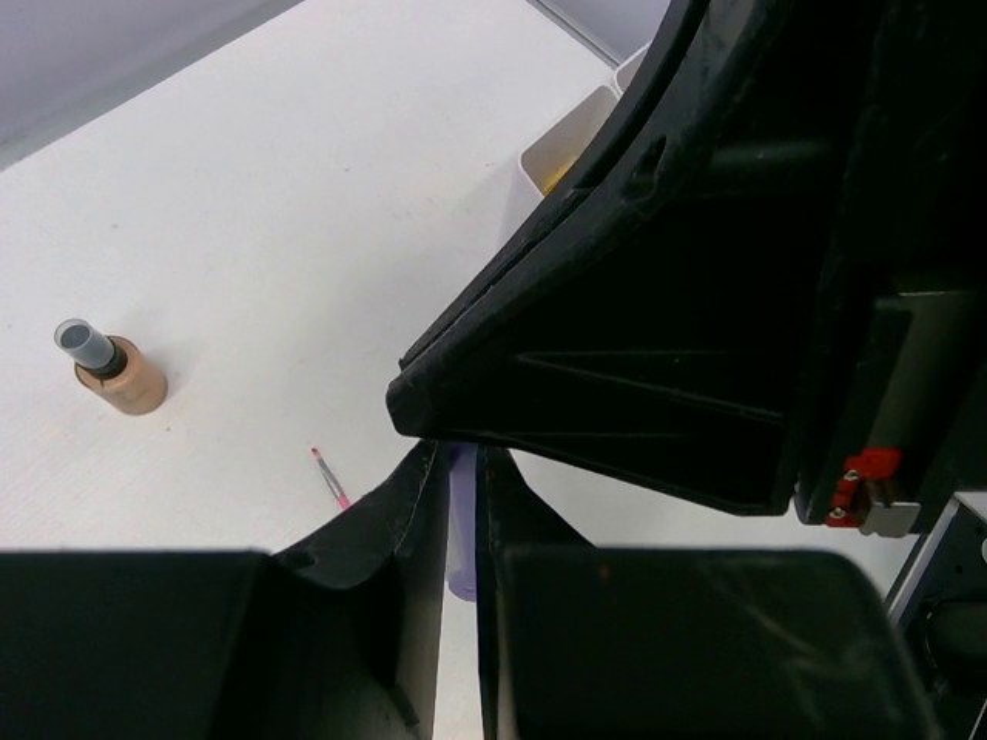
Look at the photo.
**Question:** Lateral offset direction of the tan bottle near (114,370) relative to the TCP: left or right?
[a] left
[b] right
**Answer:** [a] left

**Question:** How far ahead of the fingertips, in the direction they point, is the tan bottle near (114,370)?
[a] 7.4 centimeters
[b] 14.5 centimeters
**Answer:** [b] 14.5 centimeters

